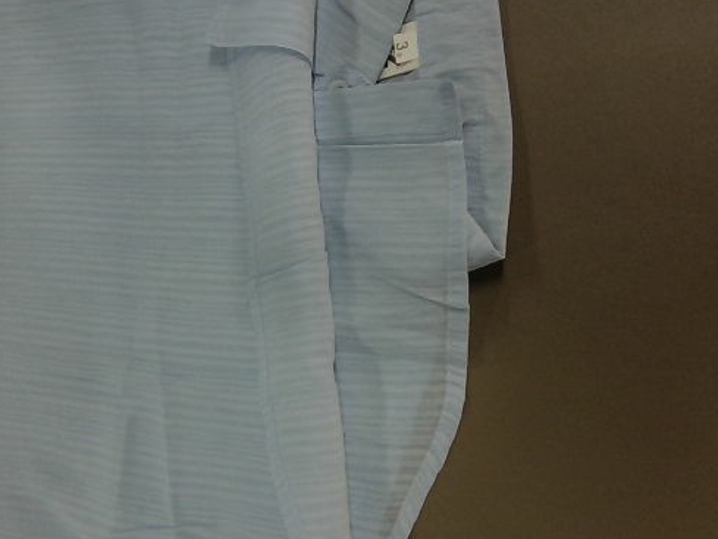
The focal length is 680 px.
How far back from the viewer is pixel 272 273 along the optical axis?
34.9 centimetres

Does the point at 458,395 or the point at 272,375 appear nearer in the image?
the point at 458,395

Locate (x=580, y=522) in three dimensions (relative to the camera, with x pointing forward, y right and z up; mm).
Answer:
(297, 94, -107)

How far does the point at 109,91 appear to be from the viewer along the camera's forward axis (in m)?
0.391

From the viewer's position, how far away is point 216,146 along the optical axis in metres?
0.366

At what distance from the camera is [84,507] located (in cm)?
37.5

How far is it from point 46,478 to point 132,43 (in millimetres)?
255

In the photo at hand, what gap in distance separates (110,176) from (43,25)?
11.6cm

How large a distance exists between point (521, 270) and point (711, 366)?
85 millimetres

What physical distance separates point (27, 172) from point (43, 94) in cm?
4.9

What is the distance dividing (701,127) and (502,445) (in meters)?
0.162

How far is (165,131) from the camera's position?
37.7 centimetres

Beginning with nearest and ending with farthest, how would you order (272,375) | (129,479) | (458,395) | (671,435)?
(671,435) → (458,395) → (272,375) → (129,479)

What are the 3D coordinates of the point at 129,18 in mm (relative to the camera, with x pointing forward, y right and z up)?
(390, -135, 148)

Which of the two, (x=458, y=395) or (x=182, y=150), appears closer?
(x=458, y=395)

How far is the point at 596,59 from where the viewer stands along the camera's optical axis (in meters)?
0.306

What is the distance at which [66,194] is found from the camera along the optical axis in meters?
0.395

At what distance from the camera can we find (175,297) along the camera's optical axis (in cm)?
36.7

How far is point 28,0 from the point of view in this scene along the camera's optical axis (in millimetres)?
419

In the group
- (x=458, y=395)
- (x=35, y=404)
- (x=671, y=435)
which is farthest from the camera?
(x=35, y=404)

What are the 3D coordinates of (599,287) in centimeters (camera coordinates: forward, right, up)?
(30.1, 10.5, -0.8)

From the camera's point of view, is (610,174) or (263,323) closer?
(610,174)

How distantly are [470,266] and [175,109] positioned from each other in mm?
189
